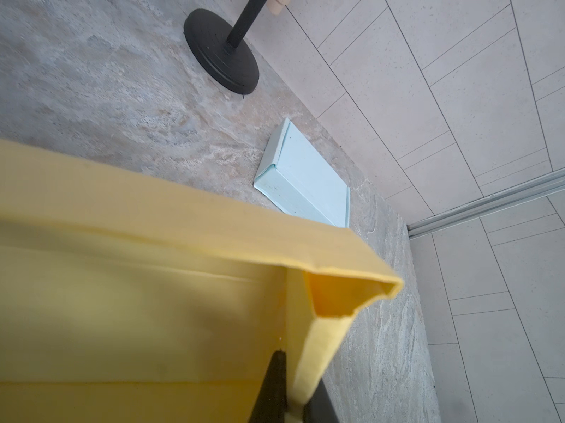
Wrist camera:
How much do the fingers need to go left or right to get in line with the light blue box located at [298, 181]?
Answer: 1.8 cm to the right
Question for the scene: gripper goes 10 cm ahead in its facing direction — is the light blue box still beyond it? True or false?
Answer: true
